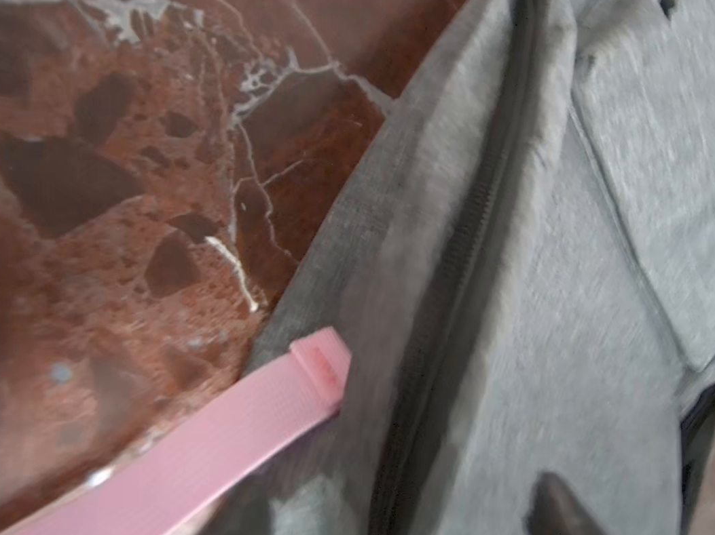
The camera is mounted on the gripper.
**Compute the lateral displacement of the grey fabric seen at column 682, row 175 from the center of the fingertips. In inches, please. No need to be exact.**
right: 5 in

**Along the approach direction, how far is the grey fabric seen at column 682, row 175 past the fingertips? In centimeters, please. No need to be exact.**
around 15 cm

